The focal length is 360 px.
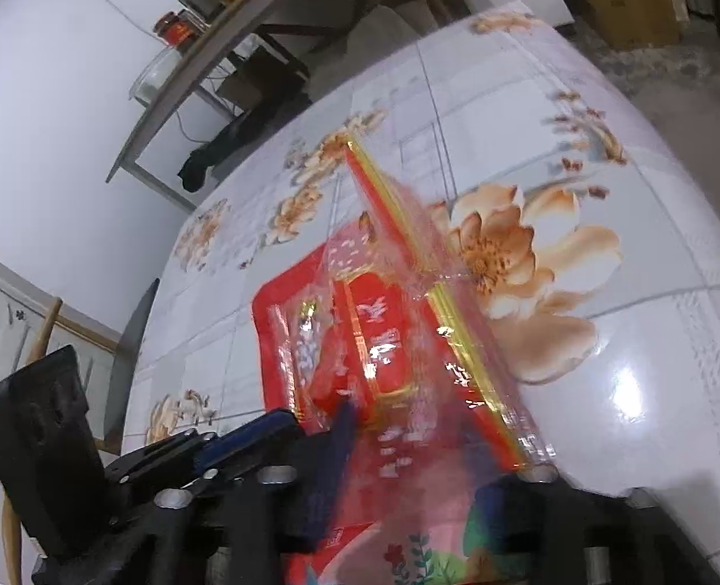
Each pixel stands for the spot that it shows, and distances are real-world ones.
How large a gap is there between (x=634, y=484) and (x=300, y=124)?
0.660 meters

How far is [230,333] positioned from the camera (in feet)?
1.155

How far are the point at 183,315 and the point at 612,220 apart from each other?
52.3 cm

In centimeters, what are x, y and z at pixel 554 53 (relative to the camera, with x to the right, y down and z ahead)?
(19.1, -26.3, 27.5)

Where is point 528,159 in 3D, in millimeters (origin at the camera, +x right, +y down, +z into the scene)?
(108, -91, 207)

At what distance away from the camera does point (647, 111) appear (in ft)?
2.108

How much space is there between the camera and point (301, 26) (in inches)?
57.05

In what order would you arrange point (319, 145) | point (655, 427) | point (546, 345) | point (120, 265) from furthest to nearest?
point (120, 265) > point (319, 145) > point (546, 345) > point (655, 427)

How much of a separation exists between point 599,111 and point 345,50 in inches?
48.27

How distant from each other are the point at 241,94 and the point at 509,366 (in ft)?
6.189

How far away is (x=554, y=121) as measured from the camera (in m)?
0.214

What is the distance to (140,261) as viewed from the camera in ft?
4.617

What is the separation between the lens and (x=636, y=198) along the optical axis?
5.95 inches

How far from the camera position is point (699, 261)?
0.115 metres

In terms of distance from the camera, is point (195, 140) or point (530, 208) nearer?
point (530, 208)

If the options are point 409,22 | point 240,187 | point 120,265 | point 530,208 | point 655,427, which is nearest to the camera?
point 655,427

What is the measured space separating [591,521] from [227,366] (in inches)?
12.79

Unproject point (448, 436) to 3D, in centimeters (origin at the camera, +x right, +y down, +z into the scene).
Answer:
(2.9, 4.9, 11.2)

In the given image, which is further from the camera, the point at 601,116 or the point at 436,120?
the point at 436,120

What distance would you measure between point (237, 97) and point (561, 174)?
1836mm

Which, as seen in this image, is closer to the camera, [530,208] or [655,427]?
[655,427]

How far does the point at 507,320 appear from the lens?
0.543 ft

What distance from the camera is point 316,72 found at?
115.7 centimetres
